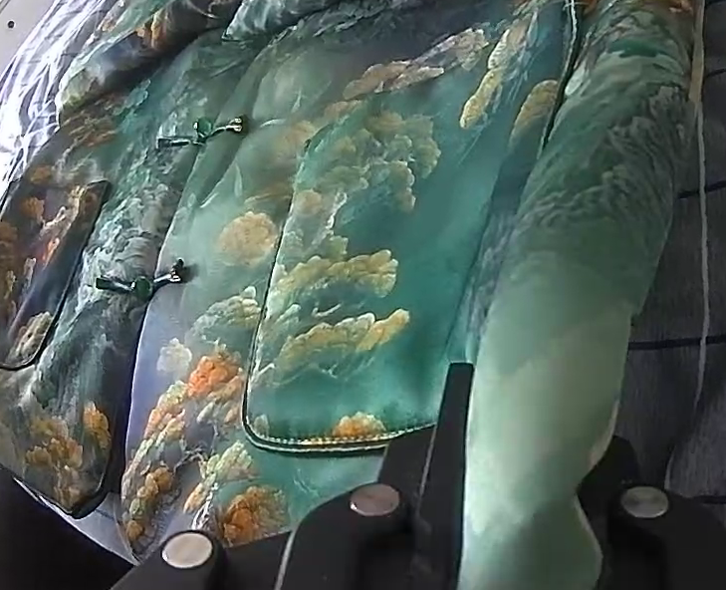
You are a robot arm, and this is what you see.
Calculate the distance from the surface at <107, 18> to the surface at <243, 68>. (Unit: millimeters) It's about 297 millimeters.
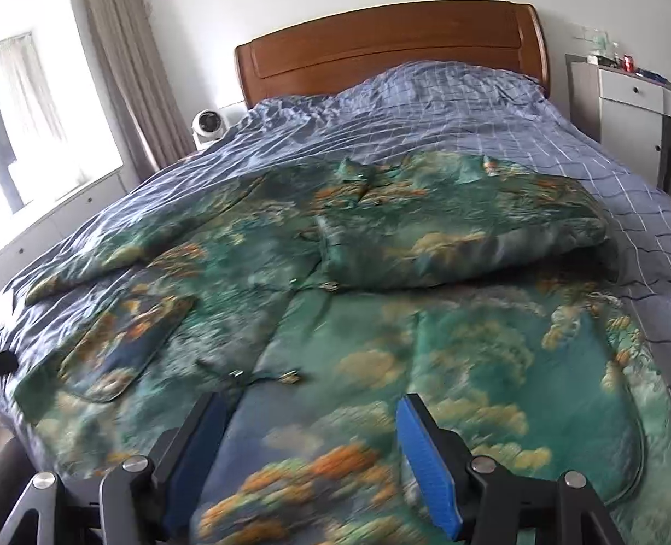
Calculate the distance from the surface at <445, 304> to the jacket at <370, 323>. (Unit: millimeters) It's about 54 millimeters.
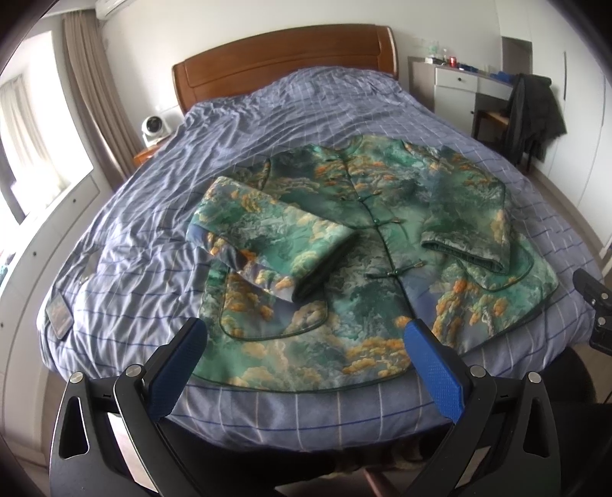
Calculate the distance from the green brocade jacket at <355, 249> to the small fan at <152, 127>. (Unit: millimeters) It's about 2307 millimeters.
